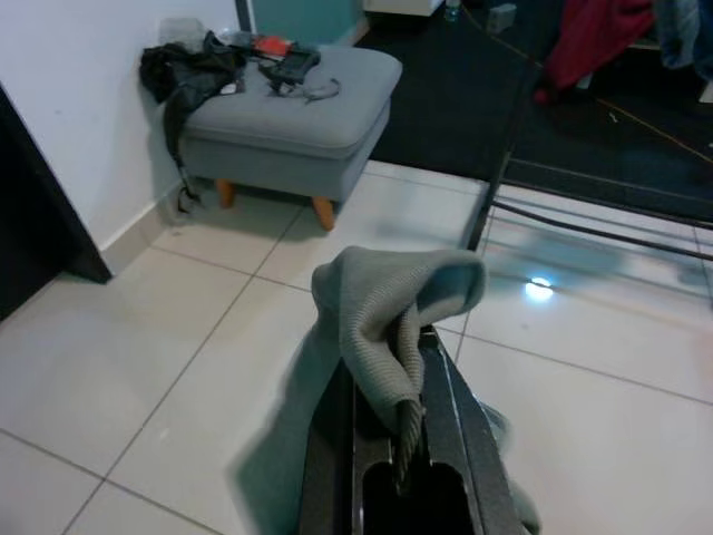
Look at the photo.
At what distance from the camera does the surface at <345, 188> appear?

around 109 cm

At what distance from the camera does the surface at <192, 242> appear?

around 118 cm

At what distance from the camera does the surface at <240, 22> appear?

around 130 cm

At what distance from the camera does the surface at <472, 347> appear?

around 95 cm

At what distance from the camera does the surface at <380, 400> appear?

around 7 cm

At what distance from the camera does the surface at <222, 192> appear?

around 123 cm

